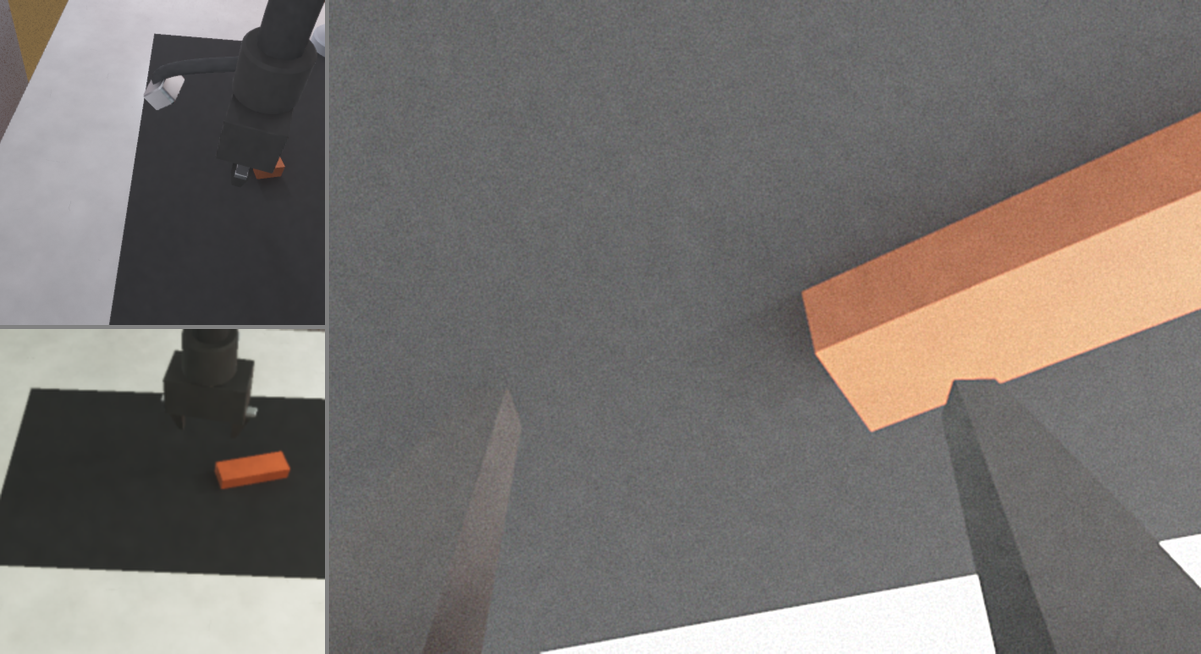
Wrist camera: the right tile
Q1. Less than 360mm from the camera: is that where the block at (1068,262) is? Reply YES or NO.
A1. YES.

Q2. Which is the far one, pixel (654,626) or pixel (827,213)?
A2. Pixel (654,626).

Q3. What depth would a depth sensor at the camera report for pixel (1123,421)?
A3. 221mm.

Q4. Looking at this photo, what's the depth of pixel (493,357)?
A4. 173mm.

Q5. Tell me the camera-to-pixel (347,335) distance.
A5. 163mm.

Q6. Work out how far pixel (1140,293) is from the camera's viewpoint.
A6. 154mm.

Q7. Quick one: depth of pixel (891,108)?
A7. 139mm.

